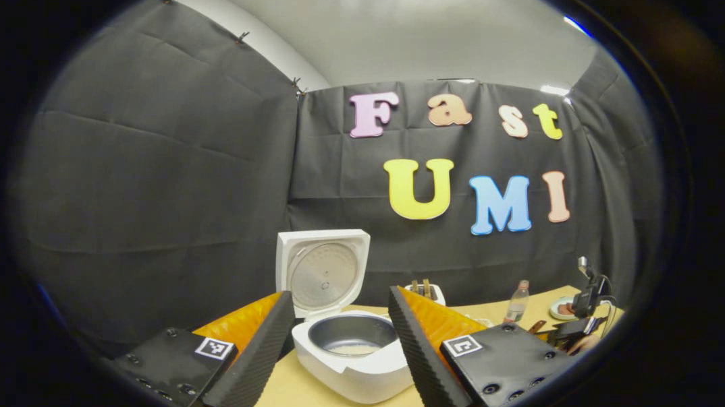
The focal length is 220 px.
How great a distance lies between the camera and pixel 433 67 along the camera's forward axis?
2.240 m

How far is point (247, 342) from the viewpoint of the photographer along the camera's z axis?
7.1 centimetres

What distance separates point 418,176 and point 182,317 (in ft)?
3.943

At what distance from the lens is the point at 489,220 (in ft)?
2.923

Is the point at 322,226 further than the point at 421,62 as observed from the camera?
No

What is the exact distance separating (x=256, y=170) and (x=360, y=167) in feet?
1.691

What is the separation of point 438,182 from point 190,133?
3.508ft

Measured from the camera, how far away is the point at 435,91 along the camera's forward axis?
42.15 inches

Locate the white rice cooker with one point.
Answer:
(350, 363)

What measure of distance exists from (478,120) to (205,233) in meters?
1.402

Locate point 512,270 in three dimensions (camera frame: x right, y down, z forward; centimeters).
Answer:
(72.8, 36.7, 80.9)

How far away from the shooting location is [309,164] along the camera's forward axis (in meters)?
1.154

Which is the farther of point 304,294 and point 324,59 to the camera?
point 324,59

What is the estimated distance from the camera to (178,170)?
511 mm

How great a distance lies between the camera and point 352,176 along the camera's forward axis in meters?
1.086

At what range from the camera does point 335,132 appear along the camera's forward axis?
3.839ft

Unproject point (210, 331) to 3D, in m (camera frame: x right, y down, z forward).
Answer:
(-0.074, 0.076, 0.070)

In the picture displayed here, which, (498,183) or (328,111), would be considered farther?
(328,111)
